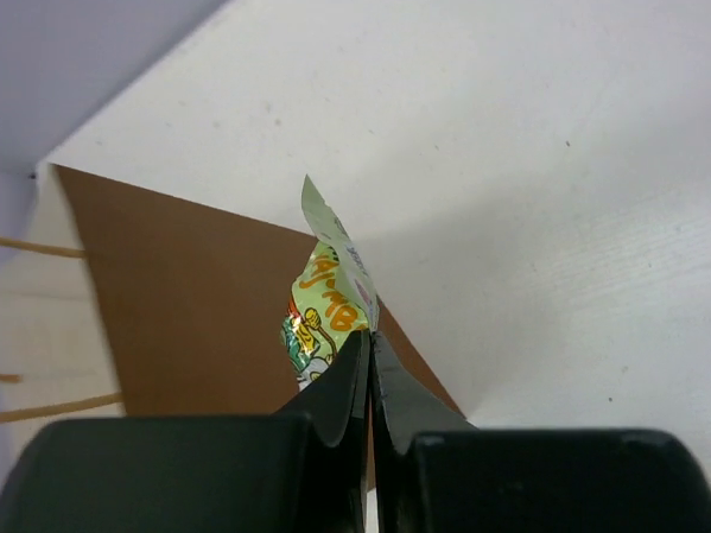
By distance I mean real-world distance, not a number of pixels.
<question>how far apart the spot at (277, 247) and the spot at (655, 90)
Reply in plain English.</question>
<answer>The direct distance between the spot at (277, 247) and the spot at (655, 90) works out to 30.4 centimetres.</answer>
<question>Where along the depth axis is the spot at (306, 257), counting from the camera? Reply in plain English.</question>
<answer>The camera is separated from the spot at (306, 257) by 39.5 centimetres.</answer>
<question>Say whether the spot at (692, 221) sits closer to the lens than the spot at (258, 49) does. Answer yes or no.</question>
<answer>Yes</answer>
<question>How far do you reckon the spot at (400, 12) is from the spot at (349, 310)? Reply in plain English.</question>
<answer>Straight-line distance, the spot at (400, 12) to the spot at (349, 310): 41.3 centimetres.</answer>
